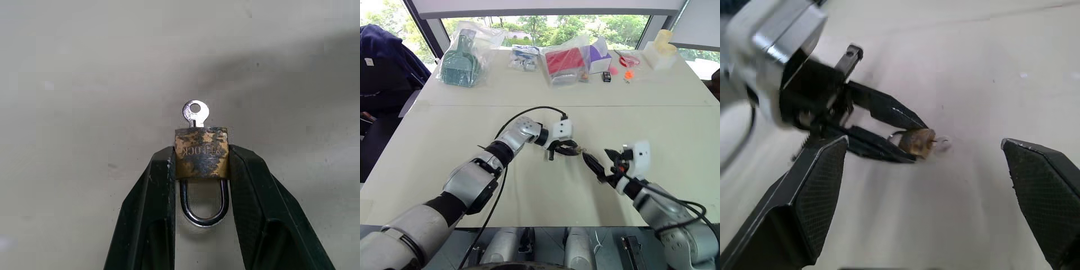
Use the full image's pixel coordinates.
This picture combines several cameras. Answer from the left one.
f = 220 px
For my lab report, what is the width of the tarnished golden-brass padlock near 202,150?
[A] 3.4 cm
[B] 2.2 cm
B
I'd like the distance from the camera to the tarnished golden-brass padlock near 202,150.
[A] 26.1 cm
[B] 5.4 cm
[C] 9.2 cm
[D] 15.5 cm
C
